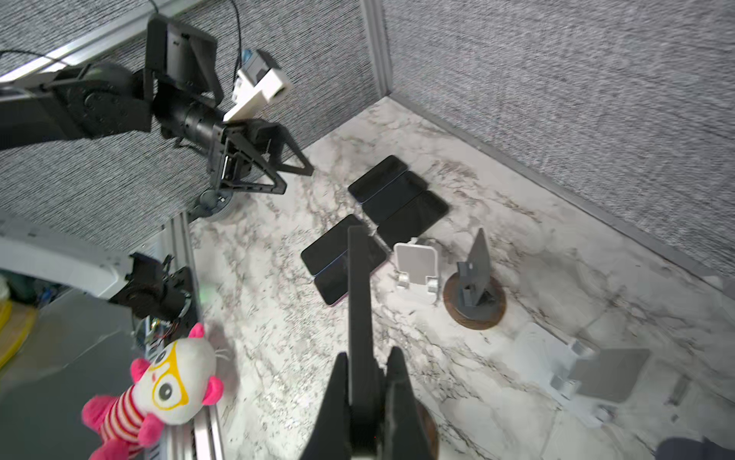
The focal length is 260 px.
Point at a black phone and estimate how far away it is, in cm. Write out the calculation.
Location: (407, 186)
Opposite edges: (368, 216), (419, 177)
Span in pixels = sqrt((419 - 368)**2 + (216 - 177)**2) = 64 px
Physical span ~ 14.6 cm
Distance = focal length * physical span / span in pixels = 260 * 14.6 / 64 = 59.3 cm
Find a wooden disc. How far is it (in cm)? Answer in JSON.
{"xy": [453, 283], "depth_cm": 43.8}
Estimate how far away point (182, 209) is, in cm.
77.5
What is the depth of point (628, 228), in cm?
43.5
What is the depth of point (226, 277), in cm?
59.0
